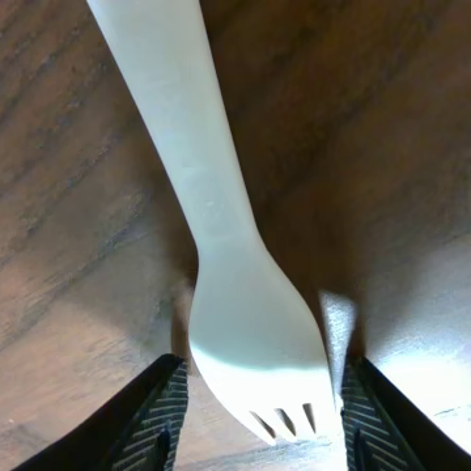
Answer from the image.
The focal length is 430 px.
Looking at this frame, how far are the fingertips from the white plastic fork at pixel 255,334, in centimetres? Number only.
1.5
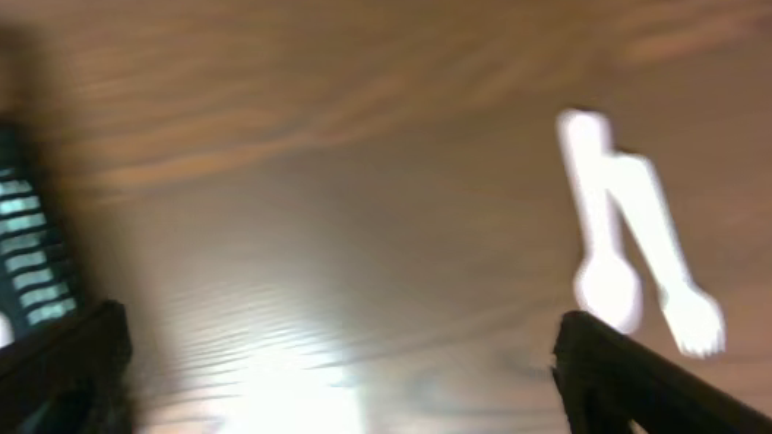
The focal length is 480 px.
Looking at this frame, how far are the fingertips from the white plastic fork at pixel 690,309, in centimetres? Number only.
36.6
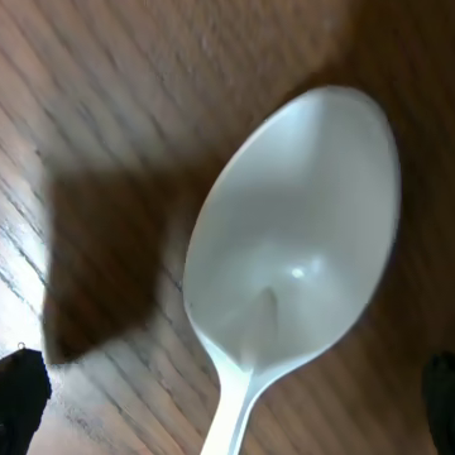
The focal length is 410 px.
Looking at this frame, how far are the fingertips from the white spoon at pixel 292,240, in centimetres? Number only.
3.5
